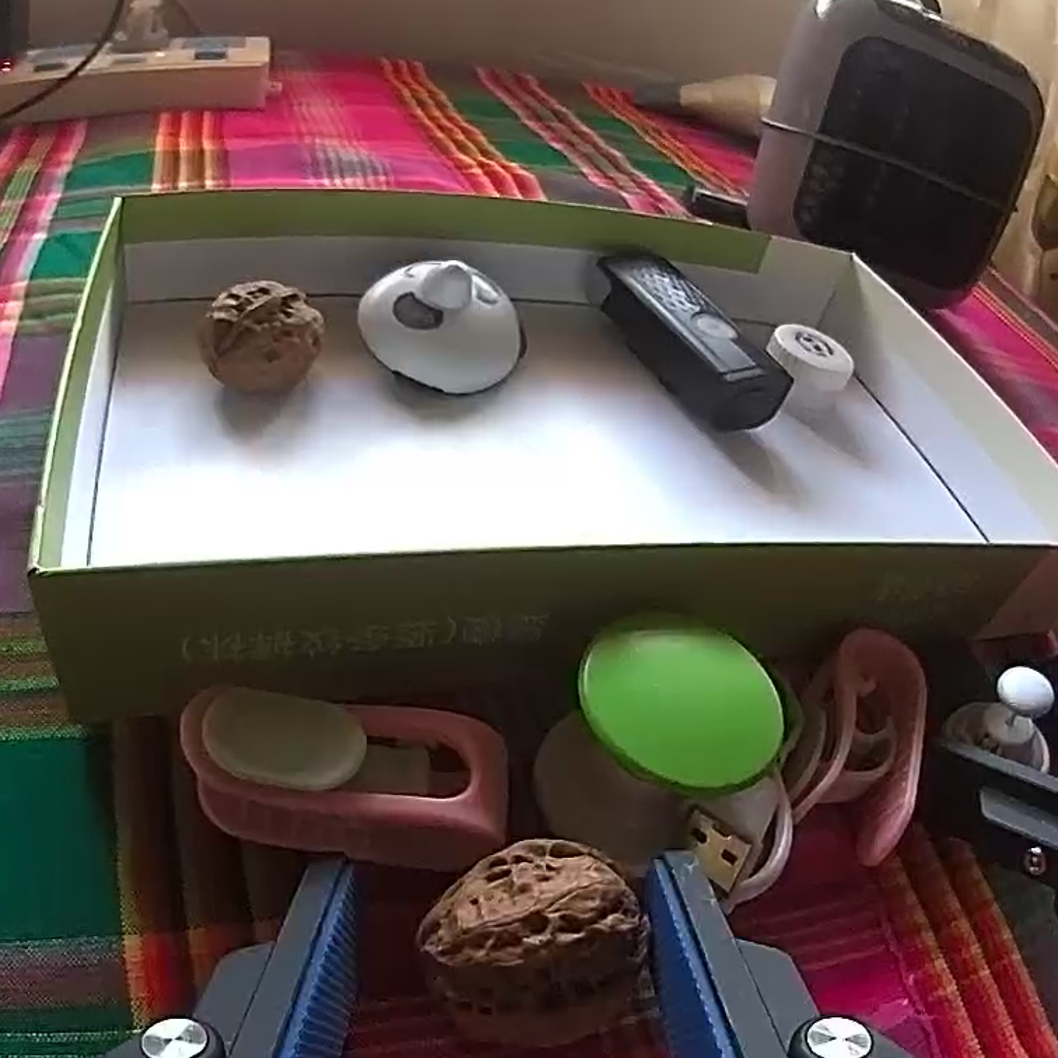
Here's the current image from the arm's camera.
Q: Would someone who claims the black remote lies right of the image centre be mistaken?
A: no
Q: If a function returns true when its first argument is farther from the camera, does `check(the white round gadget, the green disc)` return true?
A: yes
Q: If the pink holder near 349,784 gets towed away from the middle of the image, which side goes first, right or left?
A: left
